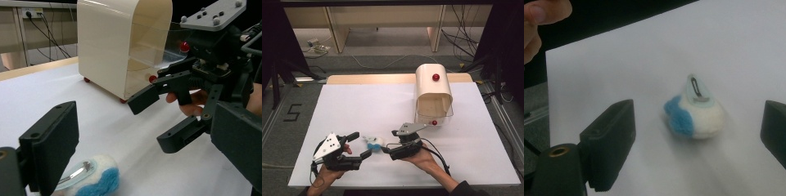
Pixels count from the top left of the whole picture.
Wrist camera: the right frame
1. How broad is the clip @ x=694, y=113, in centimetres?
5.4
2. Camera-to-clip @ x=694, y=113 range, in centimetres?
16.4
